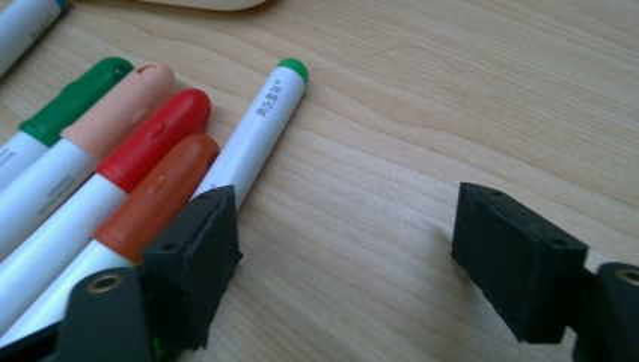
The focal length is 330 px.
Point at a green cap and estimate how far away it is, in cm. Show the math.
Pixel: (85, 91)
Opposite edges: (35, 136), (118, 57)
Apparent size = sqrt((118 - 35)^2 + (136 - 57)^2) = 115 px
Physical size ≈ 4.4 cm
Distance = focal length * physical size / apparent size = 330 * 4.4 / 115 = 12.6 cm
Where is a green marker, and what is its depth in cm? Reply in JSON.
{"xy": [36, 138], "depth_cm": 11.7}
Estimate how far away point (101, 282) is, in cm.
6.1
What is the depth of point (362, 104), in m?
0.138
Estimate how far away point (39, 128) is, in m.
0.118
